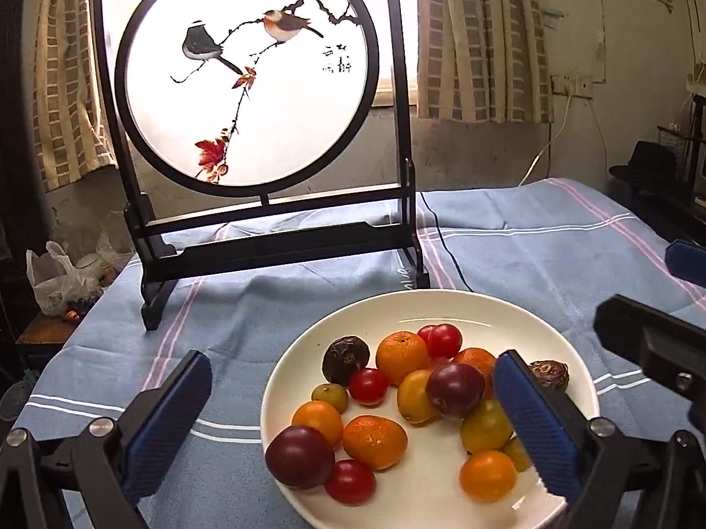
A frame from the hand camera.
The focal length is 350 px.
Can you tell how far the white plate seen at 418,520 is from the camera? 17.1 cm.
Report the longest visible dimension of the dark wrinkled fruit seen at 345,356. 4.2 cm.
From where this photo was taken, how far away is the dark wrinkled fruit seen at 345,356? 25.8 cm.
